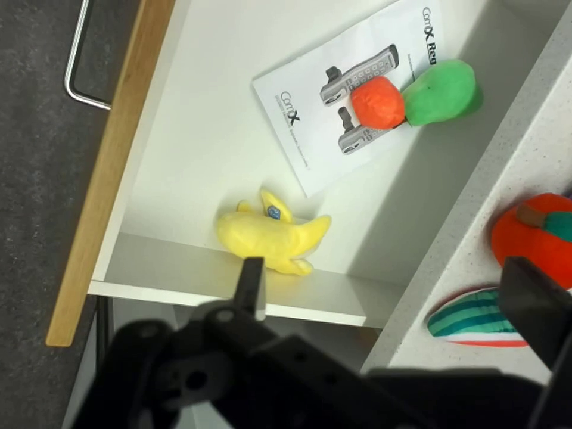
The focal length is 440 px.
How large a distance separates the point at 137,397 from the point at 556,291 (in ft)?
0.382

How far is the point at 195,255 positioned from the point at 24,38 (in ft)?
2.623

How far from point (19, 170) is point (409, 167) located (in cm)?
94.8

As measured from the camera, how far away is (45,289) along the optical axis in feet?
3.875

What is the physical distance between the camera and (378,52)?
17.44 inches

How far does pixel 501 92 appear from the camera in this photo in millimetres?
519

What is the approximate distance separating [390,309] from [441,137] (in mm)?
216

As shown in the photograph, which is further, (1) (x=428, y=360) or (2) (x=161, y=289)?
(1) (x=428, y=360)

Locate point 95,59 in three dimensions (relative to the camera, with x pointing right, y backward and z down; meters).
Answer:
(-0.439, -1.016, -0.356)

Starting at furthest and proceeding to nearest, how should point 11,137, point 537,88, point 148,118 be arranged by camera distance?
point 11,137
point 537,88
point 148,118

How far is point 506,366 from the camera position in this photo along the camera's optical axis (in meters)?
0.497

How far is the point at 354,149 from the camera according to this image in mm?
485

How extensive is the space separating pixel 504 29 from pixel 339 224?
0.934 feet

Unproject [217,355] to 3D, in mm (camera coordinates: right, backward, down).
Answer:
(-17, -109, 35)

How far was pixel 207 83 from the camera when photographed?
1.308 feet

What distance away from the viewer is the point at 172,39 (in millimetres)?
279

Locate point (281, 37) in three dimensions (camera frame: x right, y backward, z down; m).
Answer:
(-0.004, -0.404, -0.163)

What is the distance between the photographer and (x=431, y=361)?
0.454m

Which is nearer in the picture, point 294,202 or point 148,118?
point 148,118

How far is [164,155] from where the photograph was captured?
1.357 feet

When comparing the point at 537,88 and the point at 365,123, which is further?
the point at 365,123

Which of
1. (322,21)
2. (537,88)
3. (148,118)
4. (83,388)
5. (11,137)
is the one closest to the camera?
(148,118)

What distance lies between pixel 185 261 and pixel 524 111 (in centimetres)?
33.5
